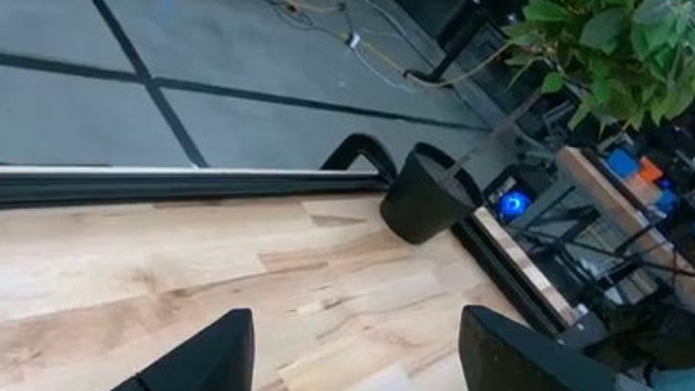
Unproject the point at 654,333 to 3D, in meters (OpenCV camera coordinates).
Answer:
(0.371, 0.169, 0.665)

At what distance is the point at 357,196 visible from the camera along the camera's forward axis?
2.405ft

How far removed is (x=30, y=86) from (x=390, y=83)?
9.355 ft

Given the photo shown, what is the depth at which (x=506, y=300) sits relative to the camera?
789mm

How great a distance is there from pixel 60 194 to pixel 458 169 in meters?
0.514

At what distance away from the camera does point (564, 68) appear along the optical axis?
0.586 m

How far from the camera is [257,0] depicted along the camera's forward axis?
3.740m

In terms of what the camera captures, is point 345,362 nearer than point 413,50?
Yes

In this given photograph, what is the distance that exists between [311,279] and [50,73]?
68.97 inches

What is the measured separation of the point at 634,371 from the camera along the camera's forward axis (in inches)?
27.89

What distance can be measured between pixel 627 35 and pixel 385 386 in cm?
40.0

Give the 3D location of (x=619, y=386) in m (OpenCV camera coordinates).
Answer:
(0.035, 0.025, 0.071)

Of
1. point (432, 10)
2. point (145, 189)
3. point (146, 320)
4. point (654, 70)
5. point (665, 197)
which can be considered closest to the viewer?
point (146, 320)

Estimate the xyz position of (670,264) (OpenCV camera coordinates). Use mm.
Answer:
(1072, 233, 1848)

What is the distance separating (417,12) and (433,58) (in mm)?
431

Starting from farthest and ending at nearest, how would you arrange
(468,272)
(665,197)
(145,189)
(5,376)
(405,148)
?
(405,148), (665,197), (468,272), (145,189), (5,376)

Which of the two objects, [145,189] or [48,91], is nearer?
[145,189]

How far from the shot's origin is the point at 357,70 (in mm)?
3949

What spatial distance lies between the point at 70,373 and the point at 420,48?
5.123m

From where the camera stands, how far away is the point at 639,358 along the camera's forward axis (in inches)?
27.53

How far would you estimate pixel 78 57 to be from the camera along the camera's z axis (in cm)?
203.0

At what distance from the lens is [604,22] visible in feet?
1.743

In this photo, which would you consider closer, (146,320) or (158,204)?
(146,320)
